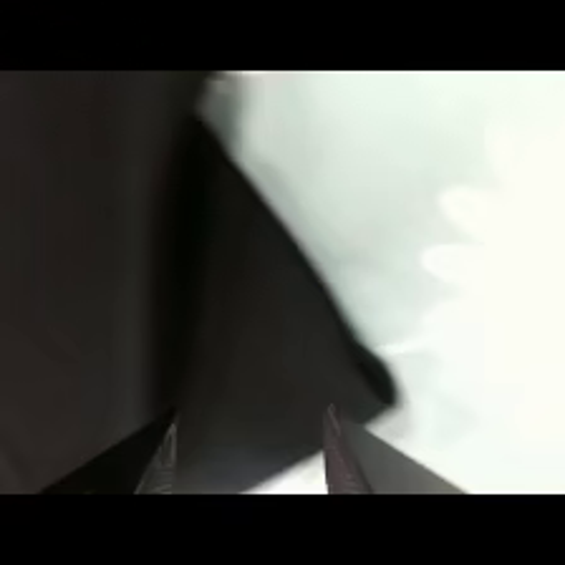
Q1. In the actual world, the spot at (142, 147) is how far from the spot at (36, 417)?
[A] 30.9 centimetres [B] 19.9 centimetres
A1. B

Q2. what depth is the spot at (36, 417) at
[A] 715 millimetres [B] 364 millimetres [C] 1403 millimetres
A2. B

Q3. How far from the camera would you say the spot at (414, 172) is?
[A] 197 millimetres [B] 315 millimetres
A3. A

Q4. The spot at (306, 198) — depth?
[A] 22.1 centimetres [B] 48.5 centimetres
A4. A

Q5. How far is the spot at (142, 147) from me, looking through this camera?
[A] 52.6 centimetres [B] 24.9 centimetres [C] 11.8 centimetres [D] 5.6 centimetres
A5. B

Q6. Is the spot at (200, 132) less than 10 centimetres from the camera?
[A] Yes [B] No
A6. B

